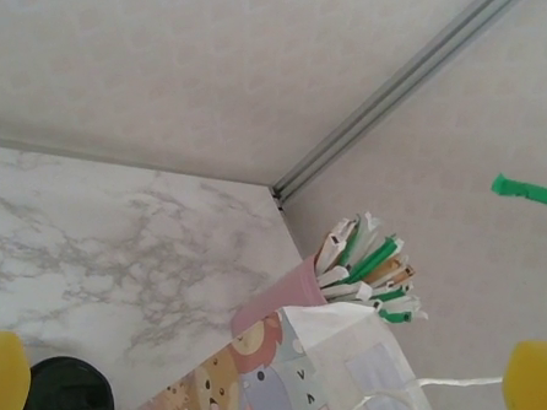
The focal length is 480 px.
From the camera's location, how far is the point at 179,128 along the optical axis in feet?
2.314

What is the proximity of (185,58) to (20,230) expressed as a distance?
28.0 cm

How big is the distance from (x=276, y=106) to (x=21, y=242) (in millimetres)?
418

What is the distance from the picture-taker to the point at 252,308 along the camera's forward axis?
631mm

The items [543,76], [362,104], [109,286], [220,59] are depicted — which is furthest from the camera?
[362,104]

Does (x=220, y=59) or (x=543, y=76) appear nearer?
(x=220, y=59)

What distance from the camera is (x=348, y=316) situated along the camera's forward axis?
0.374 m

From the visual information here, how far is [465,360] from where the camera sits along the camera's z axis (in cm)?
72.6

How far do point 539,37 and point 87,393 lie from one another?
2.411ft

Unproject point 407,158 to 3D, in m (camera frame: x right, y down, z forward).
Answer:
(0.226, -0.077, 0.815)

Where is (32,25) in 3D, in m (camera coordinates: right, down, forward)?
(-0.242, -0.180, 0.475)

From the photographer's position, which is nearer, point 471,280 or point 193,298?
point 193,298

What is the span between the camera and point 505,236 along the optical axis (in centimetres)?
70.3

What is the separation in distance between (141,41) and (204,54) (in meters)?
0.085

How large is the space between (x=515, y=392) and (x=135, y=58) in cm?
55.6

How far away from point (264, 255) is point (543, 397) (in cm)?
70.5

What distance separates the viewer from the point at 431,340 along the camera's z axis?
762 millimetres

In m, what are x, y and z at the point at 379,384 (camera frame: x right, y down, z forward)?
(0.084, 0.143, 0.380)

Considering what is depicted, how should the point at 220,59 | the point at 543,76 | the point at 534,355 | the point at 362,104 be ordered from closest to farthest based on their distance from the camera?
1. the point at 534,355
2. the point at 220,59
3. the point at 543,76
4. the point at 362,104

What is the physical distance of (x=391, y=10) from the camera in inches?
26.21

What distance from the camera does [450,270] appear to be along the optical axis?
0.751m

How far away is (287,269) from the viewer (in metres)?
0.804

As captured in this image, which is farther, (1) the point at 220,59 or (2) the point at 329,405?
(1) the point at 220,59
